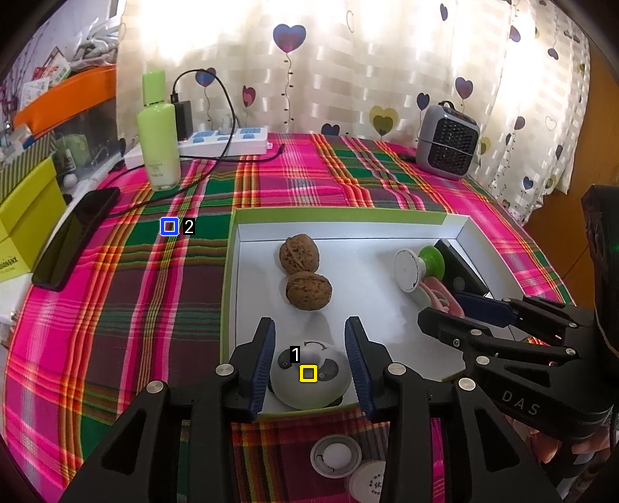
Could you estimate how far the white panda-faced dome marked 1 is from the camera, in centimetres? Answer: Approximately 10.9 cm.
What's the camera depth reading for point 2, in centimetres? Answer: Its depth is about 20.4 cm.
